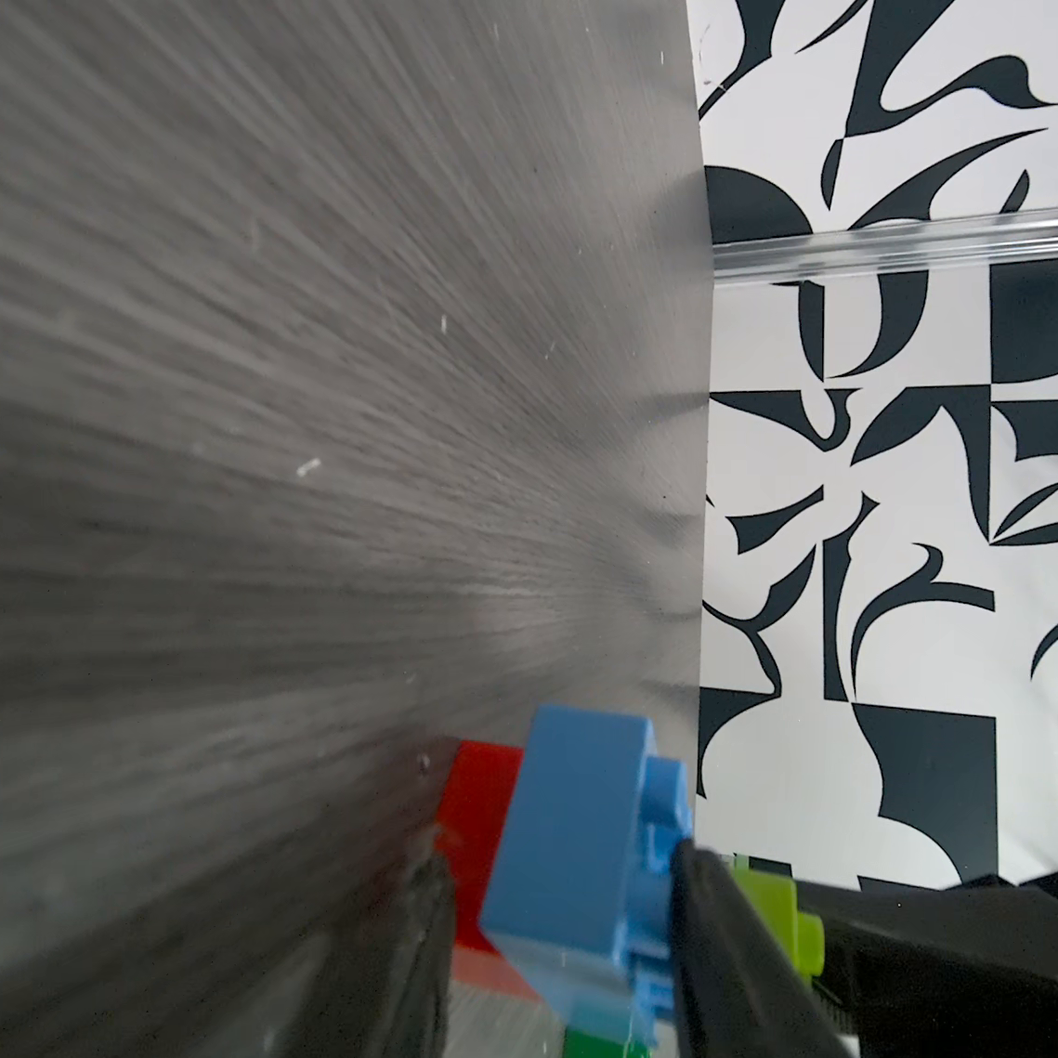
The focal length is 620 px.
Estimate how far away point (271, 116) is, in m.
0.067
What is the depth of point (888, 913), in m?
0.135
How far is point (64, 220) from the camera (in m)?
0.048
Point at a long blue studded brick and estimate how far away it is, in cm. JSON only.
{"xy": [603, 806], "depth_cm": 8.9}
